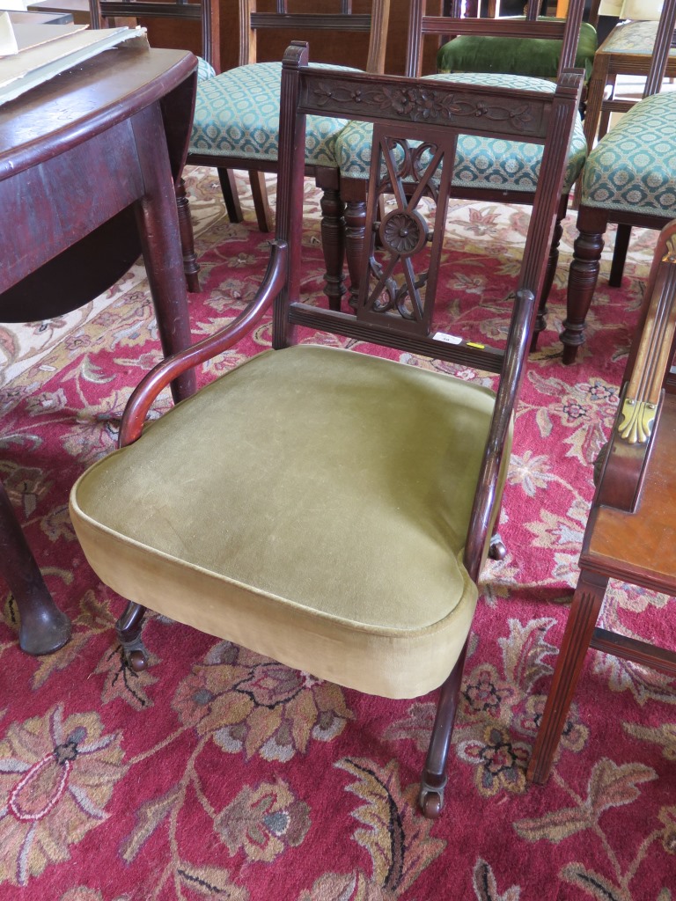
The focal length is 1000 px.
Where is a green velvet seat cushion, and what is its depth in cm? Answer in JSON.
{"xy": [304, 515], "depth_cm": 114.4}
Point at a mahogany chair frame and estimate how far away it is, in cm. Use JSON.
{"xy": [404, 247], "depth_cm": 132.9}
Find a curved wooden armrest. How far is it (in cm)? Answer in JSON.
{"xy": [499, 432], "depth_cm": 116.5}
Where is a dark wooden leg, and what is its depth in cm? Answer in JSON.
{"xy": [161, 245], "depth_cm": 144.1}
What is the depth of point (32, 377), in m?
2.063
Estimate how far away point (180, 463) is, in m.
1.211
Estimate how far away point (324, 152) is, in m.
1.926
